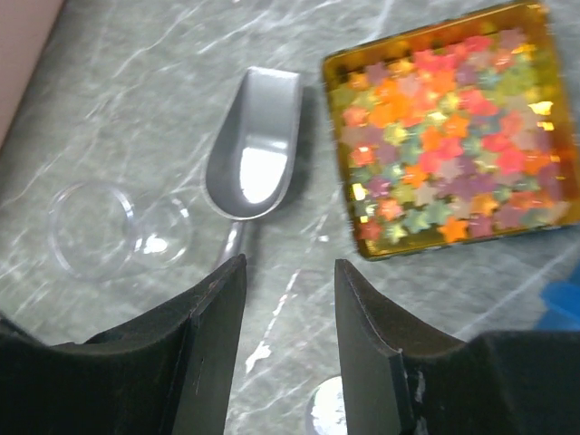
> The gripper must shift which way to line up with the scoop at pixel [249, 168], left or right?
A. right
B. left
B
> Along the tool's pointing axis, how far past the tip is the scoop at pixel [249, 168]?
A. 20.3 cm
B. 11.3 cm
A
